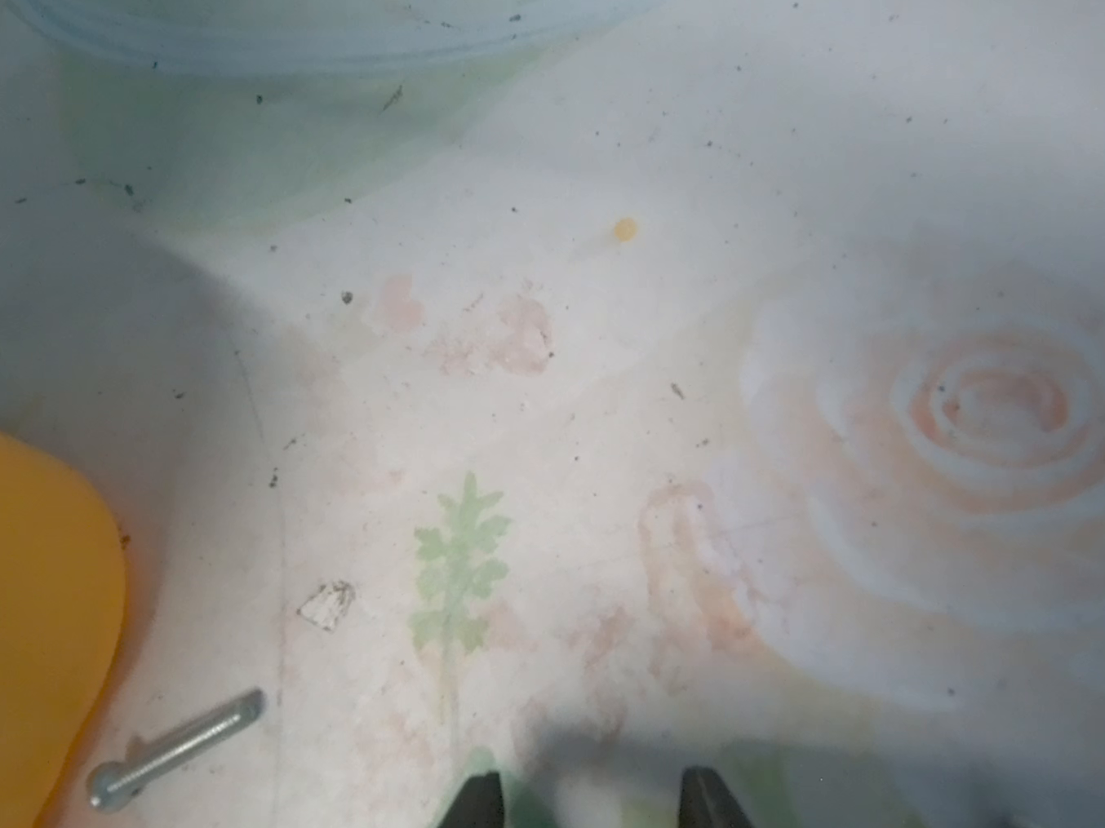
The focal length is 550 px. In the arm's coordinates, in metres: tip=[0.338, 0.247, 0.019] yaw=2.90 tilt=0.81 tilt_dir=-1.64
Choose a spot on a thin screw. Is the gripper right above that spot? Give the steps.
Thin screw: at (119, 781)
Where the gripper would land: (588, 787)
Offset right in the image ≈ -0.100 m
Offset up in the image ≈ -0.002 m
Image right, in the arm's axes = (cos(yaw), sin(yaw)) = (cos(2.90), sin(2.90)) = (-0.971, 0.239)
Image up, in the arm's axes = (-sin(yaw), cos(yaw)) = (-0.239, -0.971)
Move = offset right × image right + offset up × image up = -0.100 × (-0.971, 0.239) + (-0.002) × (-0.239, -0.971) = (0.098, -0.022) m
Target = tip + move = (0.338, 0.247) + (0.098, -0.022) = (0.436, 0.225) m
Distance to move = √(0.098² + (-0.022)²) = 0.100 m
Lined up (within 0.02 m)? 0.100 ≥ 0.02, so no
